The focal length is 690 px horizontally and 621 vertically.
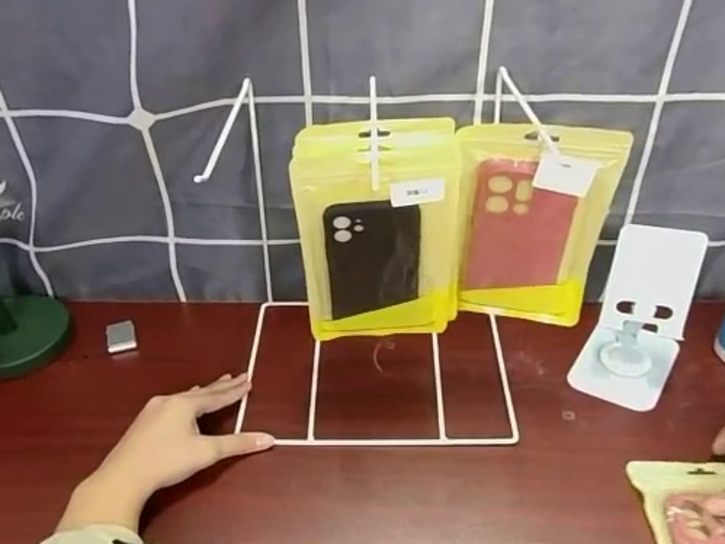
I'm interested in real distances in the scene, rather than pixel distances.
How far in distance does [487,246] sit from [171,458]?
0.325 m

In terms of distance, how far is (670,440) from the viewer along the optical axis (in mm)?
613

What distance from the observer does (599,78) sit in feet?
2.027

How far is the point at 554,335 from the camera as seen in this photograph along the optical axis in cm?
73.2

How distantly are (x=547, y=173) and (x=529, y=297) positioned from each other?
0.463ft

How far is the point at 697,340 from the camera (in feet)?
2.331

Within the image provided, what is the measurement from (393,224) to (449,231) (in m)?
0.047

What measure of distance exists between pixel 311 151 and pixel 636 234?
310 mm

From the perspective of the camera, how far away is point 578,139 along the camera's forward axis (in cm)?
49.7

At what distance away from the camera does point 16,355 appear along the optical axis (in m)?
0.709

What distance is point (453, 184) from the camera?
0.507 metres

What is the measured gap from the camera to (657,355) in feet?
2.273

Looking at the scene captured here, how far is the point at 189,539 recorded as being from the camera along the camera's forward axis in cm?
53.9

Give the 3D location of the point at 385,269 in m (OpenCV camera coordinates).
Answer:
(0.019, -0.003, 0.560)

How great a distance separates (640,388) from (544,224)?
0.238 metres

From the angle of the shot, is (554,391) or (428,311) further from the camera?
(554,391)

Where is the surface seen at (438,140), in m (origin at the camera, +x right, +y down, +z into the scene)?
(0.054, -0.104, 0.500)

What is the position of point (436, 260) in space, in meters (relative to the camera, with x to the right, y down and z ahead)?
(0.060, -0.010, 0.563)

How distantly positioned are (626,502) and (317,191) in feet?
1.218
